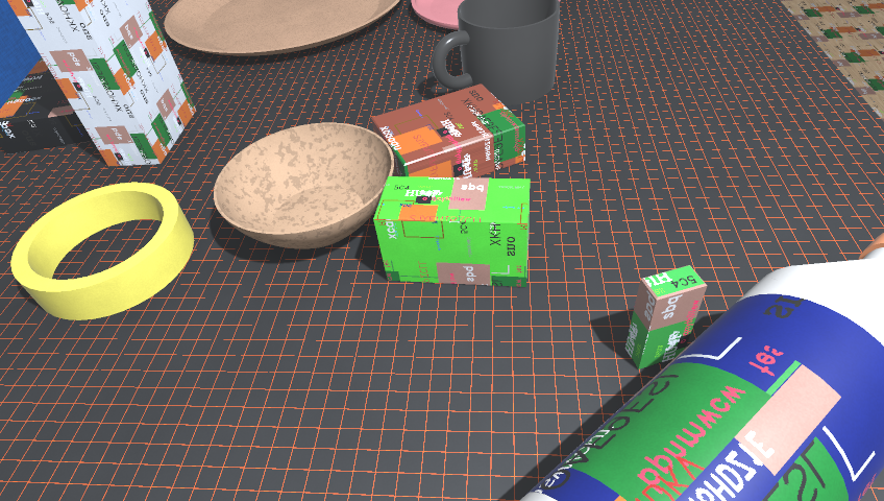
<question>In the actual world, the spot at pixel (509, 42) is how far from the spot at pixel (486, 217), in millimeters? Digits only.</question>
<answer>181</answer>
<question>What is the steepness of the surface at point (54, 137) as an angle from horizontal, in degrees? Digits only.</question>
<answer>90</answer>
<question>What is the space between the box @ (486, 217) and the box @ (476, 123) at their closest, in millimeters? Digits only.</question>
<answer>35</answer>
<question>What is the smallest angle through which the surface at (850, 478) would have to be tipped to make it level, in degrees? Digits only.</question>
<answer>56</answer>
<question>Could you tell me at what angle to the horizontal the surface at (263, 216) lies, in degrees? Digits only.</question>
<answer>46</answer>
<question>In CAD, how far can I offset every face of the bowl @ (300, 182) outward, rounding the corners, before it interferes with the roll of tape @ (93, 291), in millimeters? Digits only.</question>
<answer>28</answer>
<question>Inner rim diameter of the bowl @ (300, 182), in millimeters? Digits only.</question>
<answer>103</answer>
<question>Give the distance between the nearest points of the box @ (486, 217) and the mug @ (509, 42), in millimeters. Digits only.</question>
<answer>143</answer>
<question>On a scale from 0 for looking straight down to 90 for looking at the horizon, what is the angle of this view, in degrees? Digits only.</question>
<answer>46</answer>
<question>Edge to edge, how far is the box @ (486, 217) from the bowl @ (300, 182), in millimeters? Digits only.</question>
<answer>5</answer>
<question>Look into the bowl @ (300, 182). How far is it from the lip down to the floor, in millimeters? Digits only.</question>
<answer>33</answer>
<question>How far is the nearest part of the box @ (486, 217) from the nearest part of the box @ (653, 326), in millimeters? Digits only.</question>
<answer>60</answer>
